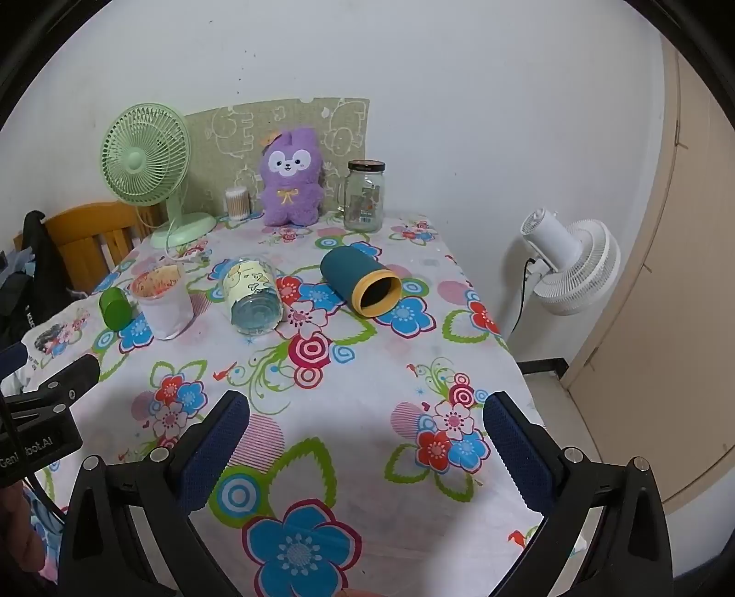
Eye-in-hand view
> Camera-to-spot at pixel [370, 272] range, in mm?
326 millimetres.
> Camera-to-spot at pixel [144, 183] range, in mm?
370 millimetres.
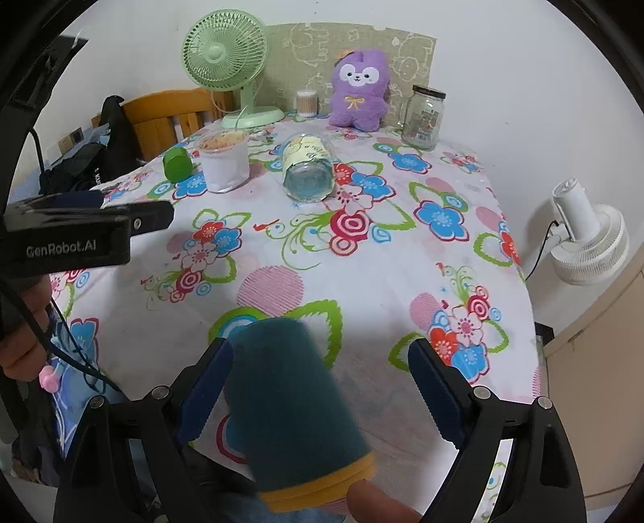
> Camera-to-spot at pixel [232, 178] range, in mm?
304 millimetres.
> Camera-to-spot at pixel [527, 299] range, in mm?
216 millimetres.
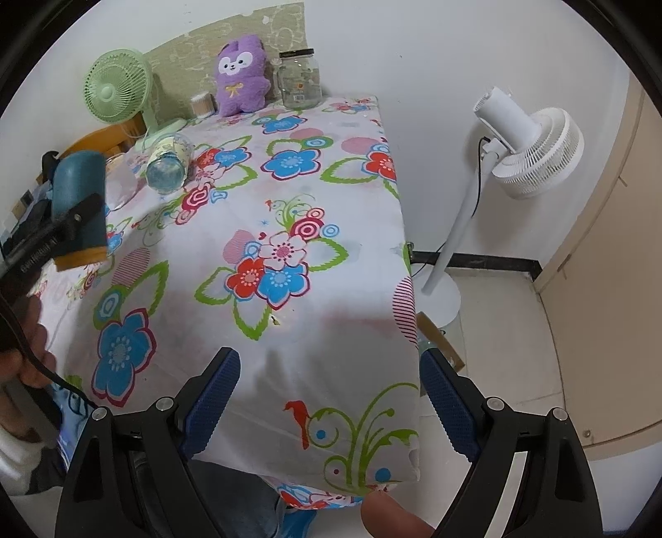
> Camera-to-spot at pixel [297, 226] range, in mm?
228 millimetres.
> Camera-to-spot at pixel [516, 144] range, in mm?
397 millimetres.
